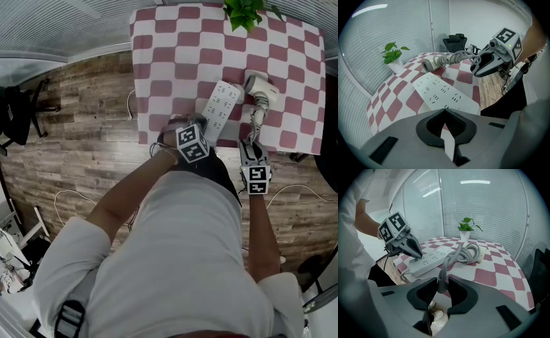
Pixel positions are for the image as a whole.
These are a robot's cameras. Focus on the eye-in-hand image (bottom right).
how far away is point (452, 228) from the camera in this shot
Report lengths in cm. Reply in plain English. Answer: Along the camera's viewing axis, point (452, 228) is 60.9 cm out.
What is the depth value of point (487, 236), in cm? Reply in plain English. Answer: The range from the camera to point (487, 236) is 44.1 cm.
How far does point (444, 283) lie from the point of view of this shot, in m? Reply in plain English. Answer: Point (444, 283) appears at a camera distance of 0.092 m.
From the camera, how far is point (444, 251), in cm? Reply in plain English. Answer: Point (444, 251) has a depth from the camera of 24.7 cm.
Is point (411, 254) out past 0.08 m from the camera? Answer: Yes
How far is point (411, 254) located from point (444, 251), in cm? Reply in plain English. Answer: The estimated distance from point (444, 251) to point (411, 254) is 15.0 cm.
